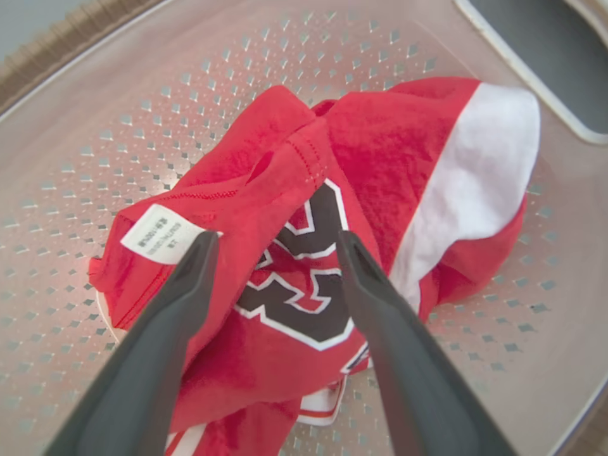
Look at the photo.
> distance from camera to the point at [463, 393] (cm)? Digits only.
5.8
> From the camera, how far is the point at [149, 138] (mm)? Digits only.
176
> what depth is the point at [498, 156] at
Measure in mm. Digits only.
128
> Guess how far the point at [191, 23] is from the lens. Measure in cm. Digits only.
13.5
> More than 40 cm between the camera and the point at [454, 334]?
no
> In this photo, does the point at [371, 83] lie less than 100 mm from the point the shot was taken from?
no
